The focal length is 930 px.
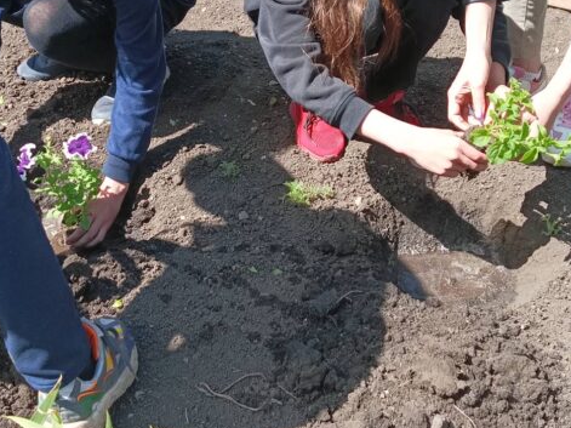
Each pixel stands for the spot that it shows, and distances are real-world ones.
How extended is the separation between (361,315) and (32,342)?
0.90 meters

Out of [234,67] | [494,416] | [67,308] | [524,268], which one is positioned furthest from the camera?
[234,67]

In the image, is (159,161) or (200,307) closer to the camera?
(200,307)

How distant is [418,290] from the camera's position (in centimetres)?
260

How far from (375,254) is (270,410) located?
608 millimetres

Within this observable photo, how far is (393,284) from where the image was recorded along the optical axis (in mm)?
2534

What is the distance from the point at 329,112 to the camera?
7.90ft

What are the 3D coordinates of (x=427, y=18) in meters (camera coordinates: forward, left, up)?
(2.66, -0.41, 0.56)

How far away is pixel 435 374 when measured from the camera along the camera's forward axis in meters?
2.23

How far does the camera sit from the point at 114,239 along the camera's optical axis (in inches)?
102

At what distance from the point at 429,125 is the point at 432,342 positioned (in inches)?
34.7

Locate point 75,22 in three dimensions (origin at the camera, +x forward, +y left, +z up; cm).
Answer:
(272, 62, 57)

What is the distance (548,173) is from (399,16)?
2.21ft

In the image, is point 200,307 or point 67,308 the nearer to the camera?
point 67,308

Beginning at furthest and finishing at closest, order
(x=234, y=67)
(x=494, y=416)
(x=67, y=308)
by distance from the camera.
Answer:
(x=234, y=67)
(x=494, y=416)
(x=67, y=308)

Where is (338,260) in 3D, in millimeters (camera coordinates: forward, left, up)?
(2549, -144, -122)

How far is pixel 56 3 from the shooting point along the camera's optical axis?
273 cm

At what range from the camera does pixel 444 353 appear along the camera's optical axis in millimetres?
2283

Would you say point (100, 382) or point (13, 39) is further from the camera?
point (13, 39)

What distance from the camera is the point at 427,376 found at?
223 cm

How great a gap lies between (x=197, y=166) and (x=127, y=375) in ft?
2.74

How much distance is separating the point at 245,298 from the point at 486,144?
727mm

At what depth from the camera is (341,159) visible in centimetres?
283
